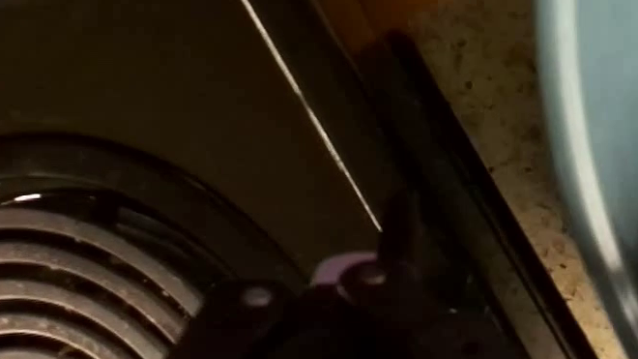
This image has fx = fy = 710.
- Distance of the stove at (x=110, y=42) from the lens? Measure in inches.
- 9.5 inches
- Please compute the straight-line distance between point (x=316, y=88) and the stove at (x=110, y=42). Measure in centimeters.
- 7.3 centimeters
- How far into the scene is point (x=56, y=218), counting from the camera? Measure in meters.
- 0.252 meters
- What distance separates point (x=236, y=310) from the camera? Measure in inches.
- 4.5 inches
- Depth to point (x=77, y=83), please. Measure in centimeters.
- 24.8 centimeters
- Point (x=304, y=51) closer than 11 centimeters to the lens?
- No
